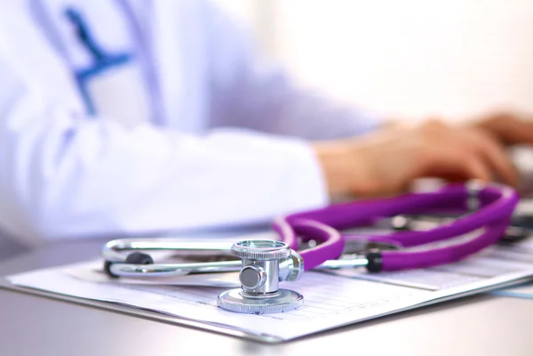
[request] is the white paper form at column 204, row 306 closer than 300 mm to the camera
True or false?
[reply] false
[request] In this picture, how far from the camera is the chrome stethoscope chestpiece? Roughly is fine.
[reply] about 545 mm
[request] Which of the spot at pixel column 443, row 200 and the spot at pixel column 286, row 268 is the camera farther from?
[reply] the spot at pixel column 443, row 200
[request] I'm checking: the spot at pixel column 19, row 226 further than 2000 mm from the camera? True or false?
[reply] false
